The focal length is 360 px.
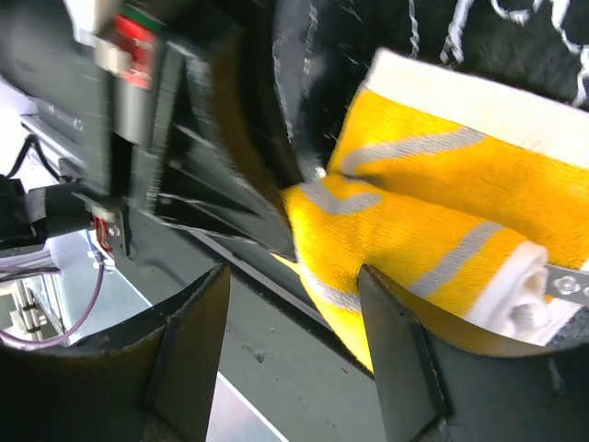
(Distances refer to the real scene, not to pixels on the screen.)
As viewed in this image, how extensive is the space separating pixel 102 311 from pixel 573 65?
64.6cm

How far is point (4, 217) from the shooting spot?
0.376 metres

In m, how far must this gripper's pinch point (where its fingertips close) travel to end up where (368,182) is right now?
0.054

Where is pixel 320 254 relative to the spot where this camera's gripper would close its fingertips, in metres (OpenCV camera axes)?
(0.011, -0.007, 0.005)

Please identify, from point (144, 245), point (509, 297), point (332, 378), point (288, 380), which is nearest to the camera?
point (509, 297)

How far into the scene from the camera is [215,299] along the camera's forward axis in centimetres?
12.5

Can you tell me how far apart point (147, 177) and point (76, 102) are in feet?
0.115

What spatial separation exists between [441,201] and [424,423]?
0.097m

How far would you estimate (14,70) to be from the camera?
122 millimetres

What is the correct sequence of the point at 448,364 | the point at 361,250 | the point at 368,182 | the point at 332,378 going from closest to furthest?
the point at 448,364 < the point at 361,250 < the point at 368,182 < the point at 332,378

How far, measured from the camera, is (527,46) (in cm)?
12.8

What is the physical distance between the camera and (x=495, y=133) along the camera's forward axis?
13.5 cm

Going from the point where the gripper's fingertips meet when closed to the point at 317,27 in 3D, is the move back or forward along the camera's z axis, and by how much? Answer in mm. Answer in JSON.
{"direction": "forward", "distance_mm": 35}

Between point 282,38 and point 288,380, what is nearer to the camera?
point 282,38

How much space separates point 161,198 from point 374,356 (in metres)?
0.111

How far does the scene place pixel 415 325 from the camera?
0.275 ft

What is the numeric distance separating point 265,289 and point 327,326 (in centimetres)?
5.9

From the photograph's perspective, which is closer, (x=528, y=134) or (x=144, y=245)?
(x=528, y=134)

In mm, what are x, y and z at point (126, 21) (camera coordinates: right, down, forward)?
(-44, -53, 92)

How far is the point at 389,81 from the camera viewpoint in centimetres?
15.3

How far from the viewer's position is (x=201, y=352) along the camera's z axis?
0.347 feet

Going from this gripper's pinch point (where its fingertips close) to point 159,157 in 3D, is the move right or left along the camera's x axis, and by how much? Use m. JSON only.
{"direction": "left", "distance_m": 0.048}

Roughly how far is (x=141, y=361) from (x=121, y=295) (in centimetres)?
48.5

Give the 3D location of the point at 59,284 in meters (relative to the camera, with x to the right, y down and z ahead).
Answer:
(-0.518, 0.130, 0.773)

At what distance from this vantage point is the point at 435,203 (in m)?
0.151

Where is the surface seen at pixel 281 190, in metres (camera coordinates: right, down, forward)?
(-0.008, -0.016, 0.171)

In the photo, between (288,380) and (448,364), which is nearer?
(448,364)
